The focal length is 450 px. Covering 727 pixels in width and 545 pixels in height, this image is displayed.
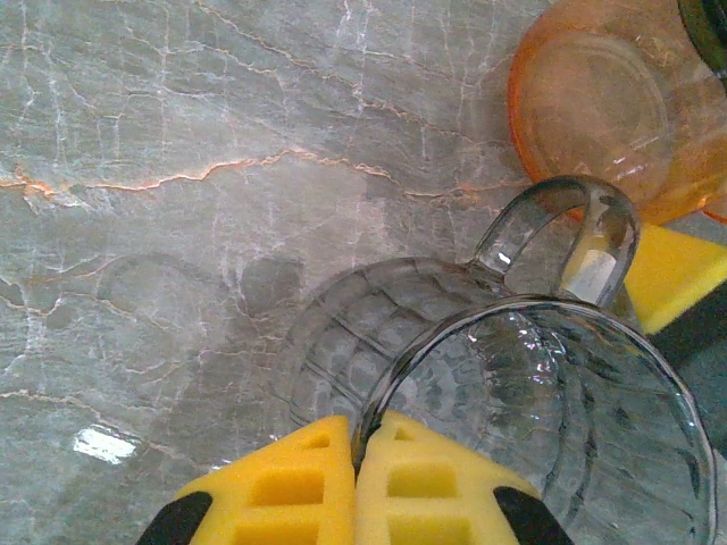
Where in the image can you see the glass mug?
(511, 375)

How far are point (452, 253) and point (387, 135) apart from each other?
0.181 ft

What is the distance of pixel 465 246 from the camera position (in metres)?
0.187

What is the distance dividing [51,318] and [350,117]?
132mm

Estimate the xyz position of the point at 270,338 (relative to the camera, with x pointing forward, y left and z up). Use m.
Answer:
(0.169, 0.033, -0.025)

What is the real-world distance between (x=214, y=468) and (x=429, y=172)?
0.142 metres

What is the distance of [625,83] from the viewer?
20.6 cm

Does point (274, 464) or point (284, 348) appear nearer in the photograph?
point (274, 464)

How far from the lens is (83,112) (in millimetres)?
158

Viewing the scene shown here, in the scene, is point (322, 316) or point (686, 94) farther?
point (686, 94)

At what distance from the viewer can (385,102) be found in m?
0.181

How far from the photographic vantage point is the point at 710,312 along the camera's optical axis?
4.98 inches

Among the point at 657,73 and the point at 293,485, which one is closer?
the point at 293,485

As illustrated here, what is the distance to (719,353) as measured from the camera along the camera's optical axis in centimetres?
12.5

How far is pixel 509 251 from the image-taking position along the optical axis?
0.494ft

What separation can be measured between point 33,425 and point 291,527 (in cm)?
14.0

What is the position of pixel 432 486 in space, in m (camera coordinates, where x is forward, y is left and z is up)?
(0.072, -0.012, -0.035)

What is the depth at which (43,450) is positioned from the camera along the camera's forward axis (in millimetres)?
153
